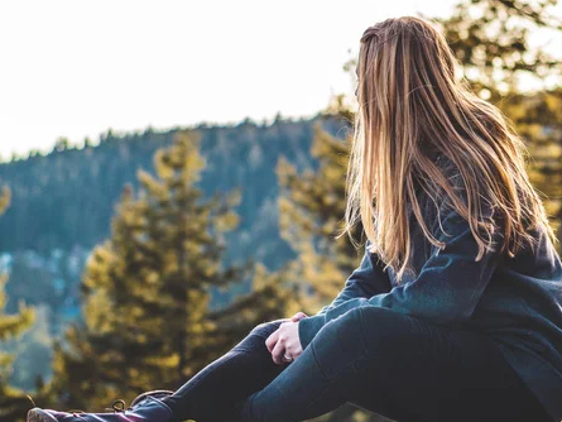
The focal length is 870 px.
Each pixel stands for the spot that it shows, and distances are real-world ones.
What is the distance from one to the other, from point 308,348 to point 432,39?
989 millimetres

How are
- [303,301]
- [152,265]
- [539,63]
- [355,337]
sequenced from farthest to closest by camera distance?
[303,301] > [152,265] > [539,63] > [355,337]

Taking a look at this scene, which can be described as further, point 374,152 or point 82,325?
point 82,325

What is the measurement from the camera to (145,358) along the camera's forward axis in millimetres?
17411

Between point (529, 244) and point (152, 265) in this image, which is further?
point (152, 265)

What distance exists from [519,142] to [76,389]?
56.6 ft

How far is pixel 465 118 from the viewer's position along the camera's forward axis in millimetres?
2567

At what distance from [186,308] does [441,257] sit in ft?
50.5

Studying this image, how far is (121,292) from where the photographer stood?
18.0m

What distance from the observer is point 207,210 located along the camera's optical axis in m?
18.4

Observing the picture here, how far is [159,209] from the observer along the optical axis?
18.2 m

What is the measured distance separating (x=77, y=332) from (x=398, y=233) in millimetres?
20245

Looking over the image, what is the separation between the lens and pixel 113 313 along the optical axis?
19502mm

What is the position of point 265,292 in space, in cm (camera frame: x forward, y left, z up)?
(1895, 33, -178)

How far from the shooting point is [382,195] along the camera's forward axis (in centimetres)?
260

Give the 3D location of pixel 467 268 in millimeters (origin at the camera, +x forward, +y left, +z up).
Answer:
(2330, -506, -156)

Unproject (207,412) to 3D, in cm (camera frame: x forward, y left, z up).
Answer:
(277, 23, -64)

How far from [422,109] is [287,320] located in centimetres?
82

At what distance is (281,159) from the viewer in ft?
63.0

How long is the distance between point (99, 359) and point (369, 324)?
16.1 meters

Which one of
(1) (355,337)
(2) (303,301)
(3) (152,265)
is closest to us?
(1) (355,337)

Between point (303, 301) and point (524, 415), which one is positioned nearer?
point (524, 415)

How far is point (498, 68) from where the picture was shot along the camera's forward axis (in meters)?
11.4
